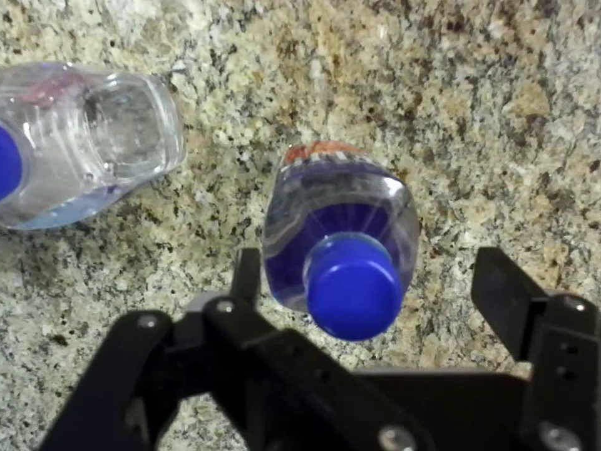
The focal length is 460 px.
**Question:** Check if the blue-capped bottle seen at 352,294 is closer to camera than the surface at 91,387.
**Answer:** no

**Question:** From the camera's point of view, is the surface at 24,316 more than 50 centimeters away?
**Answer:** no

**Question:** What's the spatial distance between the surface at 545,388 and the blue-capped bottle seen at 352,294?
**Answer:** About 6.4 centimeters.

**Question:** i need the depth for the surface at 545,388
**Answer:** Looks like 8.3 centimeters.

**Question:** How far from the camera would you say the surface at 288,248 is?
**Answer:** The surface at 288,248 sits about 17.2 centimeters away.

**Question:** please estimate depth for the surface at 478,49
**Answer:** Roughly 29.1 centimeters.

